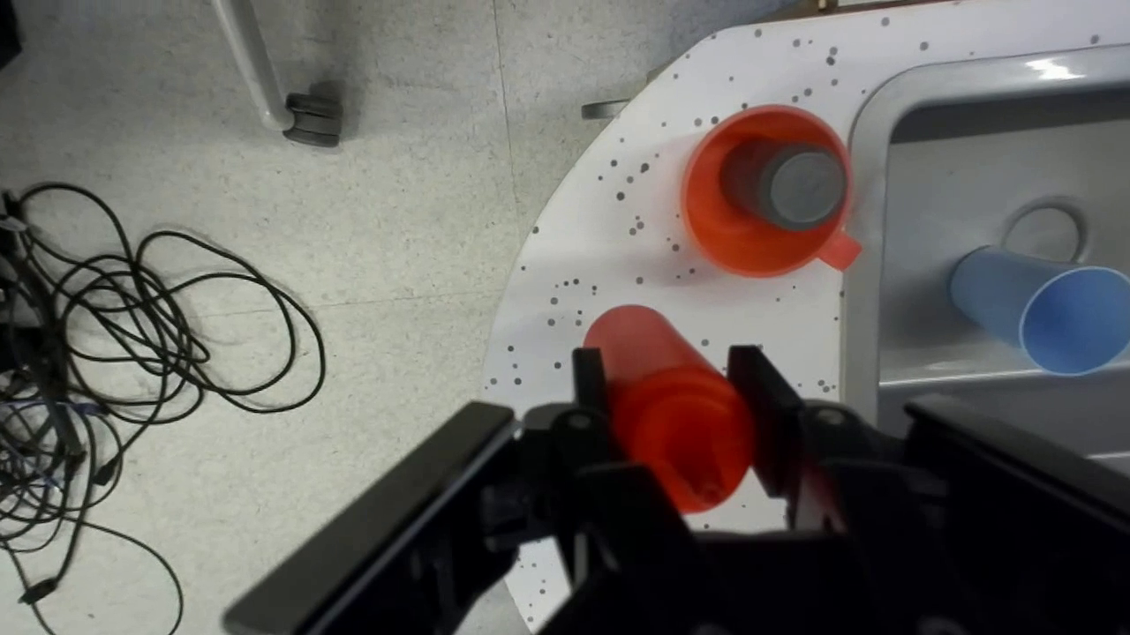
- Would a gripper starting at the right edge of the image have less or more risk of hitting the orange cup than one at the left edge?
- more
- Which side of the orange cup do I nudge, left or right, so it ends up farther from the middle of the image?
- left
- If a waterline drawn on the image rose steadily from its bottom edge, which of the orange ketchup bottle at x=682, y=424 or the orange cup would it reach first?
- the orange ketchup bottle
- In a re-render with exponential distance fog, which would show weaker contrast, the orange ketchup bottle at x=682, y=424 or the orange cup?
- the orange cup
